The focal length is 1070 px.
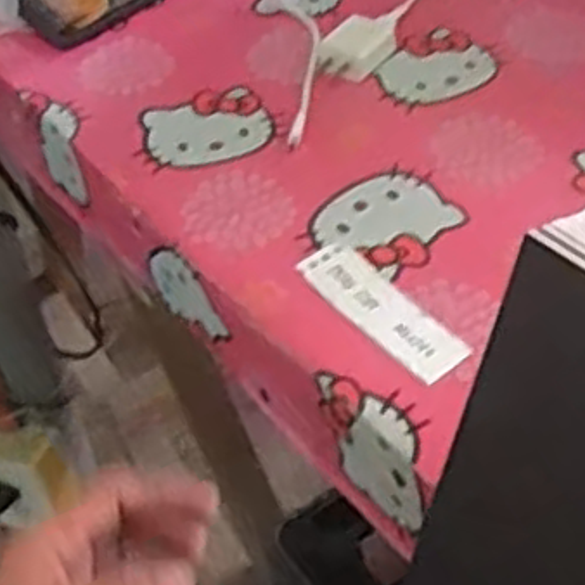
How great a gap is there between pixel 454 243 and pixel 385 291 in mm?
52

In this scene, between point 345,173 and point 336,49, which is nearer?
point 345,173

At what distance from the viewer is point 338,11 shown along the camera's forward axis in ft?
2.409

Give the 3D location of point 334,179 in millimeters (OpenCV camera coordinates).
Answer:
(25, -66, 615)

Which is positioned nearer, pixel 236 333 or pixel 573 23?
pixel 236 333

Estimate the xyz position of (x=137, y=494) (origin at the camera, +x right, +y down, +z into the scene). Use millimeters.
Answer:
(-62, 81, 438)

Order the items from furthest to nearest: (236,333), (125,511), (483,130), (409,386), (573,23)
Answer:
(573,23)
(483,130)
(236,333)
(409,386)
(125,511)

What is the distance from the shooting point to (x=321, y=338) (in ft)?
1.763

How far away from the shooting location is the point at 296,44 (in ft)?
2.325

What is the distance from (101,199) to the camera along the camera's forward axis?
0.654 metres

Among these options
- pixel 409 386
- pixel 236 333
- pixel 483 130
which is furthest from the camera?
pixel 483 130

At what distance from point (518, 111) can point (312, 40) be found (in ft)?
0.481

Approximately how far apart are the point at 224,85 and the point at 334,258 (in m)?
0.177

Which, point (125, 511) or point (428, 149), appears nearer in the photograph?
point (125, 511)

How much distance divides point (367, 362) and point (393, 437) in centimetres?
4.3

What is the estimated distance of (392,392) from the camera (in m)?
0.508

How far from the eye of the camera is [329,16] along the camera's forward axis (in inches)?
28.82

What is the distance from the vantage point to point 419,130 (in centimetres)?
64.5

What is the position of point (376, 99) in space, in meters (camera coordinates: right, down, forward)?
(0.054, -0.123, 0.673)

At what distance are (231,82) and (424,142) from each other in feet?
0.462

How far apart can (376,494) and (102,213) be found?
9.89 inches

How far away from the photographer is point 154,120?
2.220ft

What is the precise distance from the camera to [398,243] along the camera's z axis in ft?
1.888
